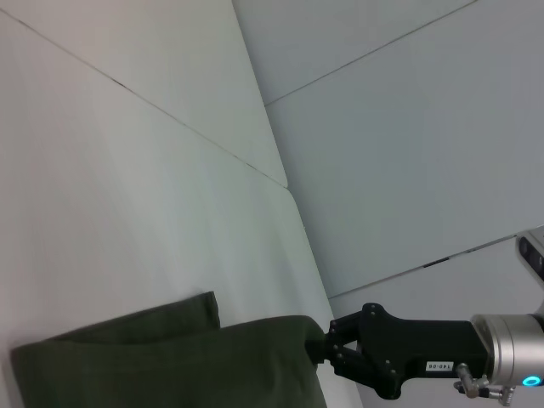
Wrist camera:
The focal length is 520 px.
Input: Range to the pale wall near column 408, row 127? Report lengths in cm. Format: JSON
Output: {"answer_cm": 86.4}
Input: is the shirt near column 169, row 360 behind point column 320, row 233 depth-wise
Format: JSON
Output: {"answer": false}
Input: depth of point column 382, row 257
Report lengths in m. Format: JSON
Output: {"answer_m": 0.855}
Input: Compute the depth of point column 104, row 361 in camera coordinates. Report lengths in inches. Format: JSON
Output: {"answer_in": 12.7}
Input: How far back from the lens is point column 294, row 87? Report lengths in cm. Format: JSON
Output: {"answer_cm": 96.1}
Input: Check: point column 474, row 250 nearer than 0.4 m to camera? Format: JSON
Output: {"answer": false}
